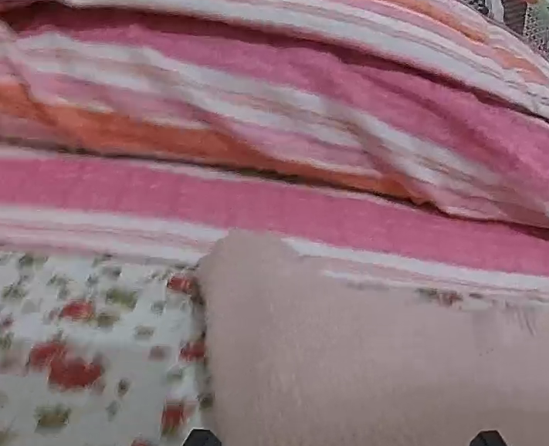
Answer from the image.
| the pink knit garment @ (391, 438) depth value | 14 cm |
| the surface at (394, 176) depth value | 37 cm |
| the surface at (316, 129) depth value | 35 cm |
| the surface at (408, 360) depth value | 18 cm |
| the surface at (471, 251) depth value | 36 cm |
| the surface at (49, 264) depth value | 27 cm |
